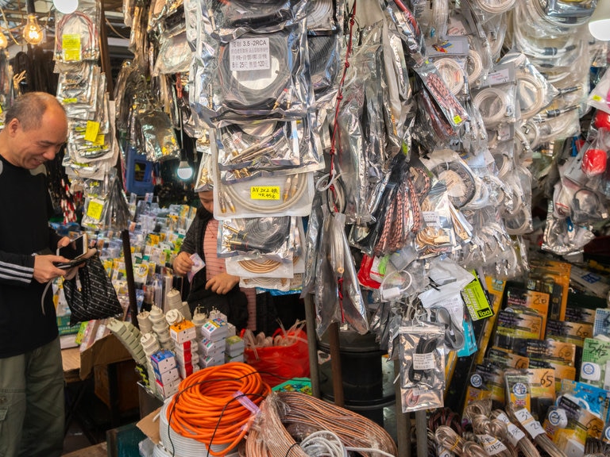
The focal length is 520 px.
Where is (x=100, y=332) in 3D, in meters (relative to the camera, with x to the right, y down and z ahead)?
(-1.25, 0.63, 3.19)

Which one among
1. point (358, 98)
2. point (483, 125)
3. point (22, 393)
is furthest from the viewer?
point (22, 393)

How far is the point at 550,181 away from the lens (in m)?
2.64

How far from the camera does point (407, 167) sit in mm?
1400

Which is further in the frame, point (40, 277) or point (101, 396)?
point (101, 396)

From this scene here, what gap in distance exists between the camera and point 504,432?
1801 mm

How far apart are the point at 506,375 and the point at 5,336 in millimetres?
2068

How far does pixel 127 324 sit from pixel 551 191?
2.17 meters

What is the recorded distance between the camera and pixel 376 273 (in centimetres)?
138

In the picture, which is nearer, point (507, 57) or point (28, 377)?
point (507, 57)

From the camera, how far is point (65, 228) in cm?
415

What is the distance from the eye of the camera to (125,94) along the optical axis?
2.87 metres

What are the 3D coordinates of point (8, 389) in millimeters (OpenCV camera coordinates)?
(-1235, 670, 2188)

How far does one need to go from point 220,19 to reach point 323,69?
280mm

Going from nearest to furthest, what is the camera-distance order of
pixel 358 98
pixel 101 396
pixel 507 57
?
pixel 358 98
pixel 507 57
pixel 101 396

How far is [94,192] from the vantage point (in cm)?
287

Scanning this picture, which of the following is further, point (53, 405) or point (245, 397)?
point (53, 405)

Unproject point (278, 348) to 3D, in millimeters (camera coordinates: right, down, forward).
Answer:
(-120, 546, 2355)

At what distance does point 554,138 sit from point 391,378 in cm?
125

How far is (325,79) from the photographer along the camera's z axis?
133 cm

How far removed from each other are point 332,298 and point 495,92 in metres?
0.92

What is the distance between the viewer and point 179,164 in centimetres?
380

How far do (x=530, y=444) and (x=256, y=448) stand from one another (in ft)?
3.17
